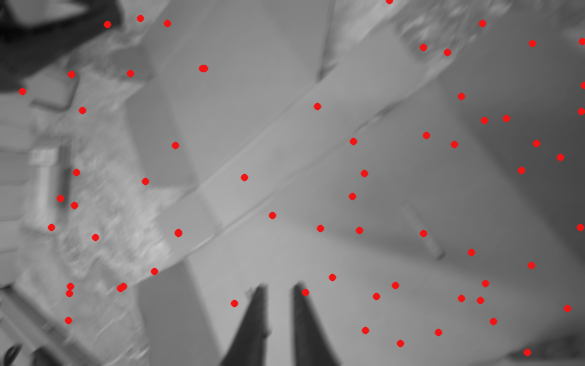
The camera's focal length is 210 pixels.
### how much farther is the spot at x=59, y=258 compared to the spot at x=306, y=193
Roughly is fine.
Just about 6 in.

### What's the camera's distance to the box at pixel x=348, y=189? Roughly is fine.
The depth is 6 in.

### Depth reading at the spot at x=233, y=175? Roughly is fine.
I'd estimate 8 in.

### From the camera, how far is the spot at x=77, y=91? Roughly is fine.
Depth: 13 in.

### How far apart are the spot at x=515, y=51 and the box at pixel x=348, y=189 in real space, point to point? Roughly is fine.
I'd say 5 in.

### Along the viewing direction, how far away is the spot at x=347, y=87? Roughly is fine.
Maybe 6 in.

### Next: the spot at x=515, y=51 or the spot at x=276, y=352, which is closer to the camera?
The spot at x=515, y=51 sits closer.

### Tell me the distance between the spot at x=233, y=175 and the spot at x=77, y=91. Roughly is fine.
13 in or so.

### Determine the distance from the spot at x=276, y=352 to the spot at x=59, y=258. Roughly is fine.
Best guess: 15 in.

